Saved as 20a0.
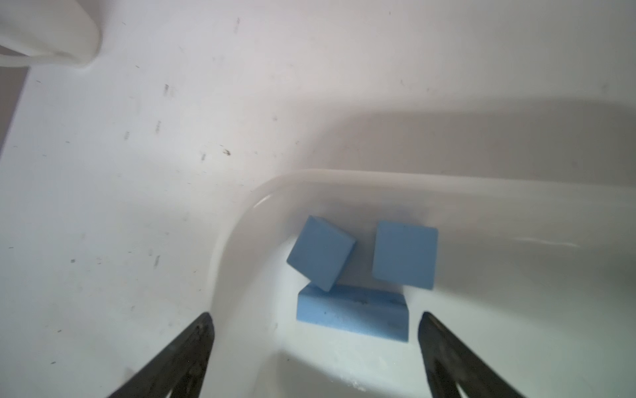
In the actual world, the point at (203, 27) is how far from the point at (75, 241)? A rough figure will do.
24 centimetres
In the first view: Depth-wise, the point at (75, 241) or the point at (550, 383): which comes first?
the point at (550, 383)
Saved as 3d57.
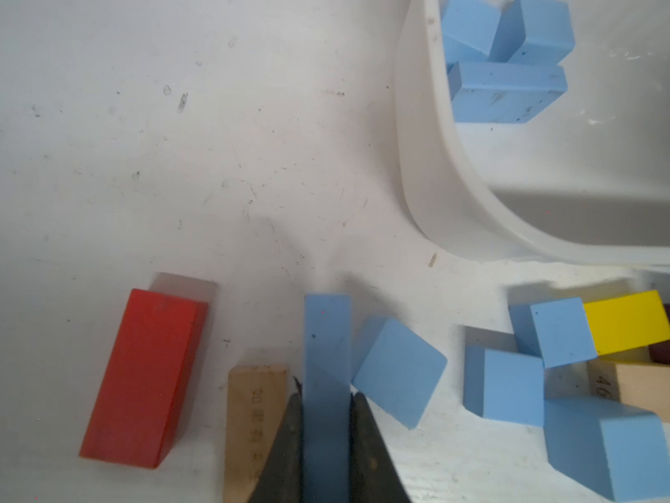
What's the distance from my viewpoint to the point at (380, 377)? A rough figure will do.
11 centimetres
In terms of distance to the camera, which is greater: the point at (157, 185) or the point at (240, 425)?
the point at (157, 185)
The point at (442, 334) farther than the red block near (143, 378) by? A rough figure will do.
4 centimetres
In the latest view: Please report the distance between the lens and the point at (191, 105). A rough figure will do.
15 centimetres
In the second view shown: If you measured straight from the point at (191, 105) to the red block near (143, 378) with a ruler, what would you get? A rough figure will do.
13 centimetres
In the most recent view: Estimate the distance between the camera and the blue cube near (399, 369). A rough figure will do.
11 centimetres
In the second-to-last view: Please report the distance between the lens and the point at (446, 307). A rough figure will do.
13 centimetres
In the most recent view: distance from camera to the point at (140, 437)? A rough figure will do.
11 centimetres
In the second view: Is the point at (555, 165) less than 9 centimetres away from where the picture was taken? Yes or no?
no
